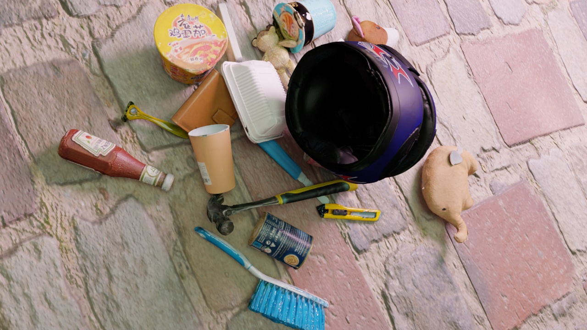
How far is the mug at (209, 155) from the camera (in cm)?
81.6
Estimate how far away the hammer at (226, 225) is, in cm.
84.9
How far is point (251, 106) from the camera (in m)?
0.827
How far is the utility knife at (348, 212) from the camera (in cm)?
92.7
